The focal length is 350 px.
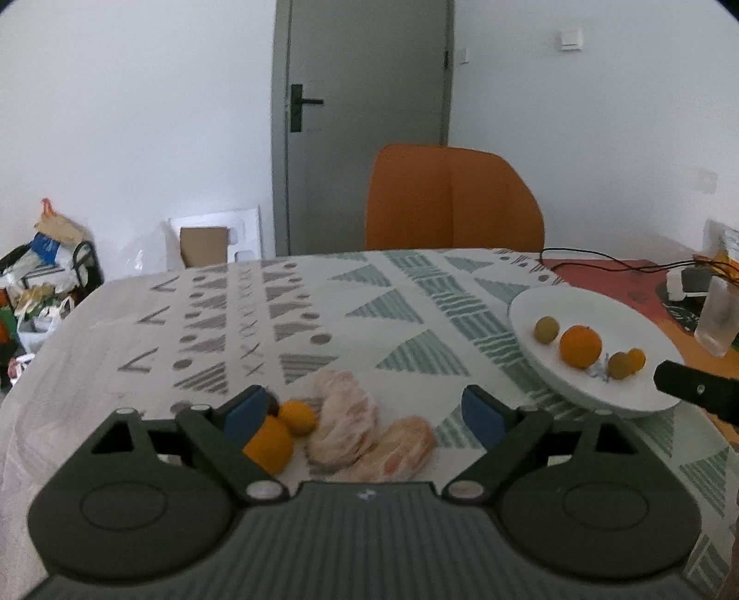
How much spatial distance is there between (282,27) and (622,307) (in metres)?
1.662

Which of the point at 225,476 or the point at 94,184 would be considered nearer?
the point at 225,476

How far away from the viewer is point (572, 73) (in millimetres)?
764

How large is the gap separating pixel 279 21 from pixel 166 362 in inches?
63.41

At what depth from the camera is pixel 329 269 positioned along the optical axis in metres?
0.452

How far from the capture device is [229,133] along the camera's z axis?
4.414 feet

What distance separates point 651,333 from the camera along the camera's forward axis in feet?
0.938

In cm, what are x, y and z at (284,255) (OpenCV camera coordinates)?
(-41.8, -26.7, 169.3)

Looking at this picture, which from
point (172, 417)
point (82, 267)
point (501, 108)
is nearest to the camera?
point (172, 417)

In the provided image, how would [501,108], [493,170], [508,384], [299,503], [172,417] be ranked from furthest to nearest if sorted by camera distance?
[501,108] > [493,170] > [508,384] > [172,417] > [299,503]

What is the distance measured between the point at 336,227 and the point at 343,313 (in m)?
1.411

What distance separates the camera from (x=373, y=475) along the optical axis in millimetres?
182

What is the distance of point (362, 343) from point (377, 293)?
9.9 cm

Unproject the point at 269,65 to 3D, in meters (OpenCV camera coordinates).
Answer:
(-0.443, -1.110, 1.234)

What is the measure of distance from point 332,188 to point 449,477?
62.30 inches

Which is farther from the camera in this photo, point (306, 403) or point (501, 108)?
point (501, 108)

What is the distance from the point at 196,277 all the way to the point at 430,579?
46.0 cm

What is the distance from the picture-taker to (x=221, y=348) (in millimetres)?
288

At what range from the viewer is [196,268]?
1.465ft

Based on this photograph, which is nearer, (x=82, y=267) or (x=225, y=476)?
(x=225, y=476)

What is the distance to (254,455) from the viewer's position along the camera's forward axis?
178 mm

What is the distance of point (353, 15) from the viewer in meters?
1.184

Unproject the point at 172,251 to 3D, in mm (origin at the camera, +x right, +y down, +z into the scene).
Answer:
(-901, -261, 1390)
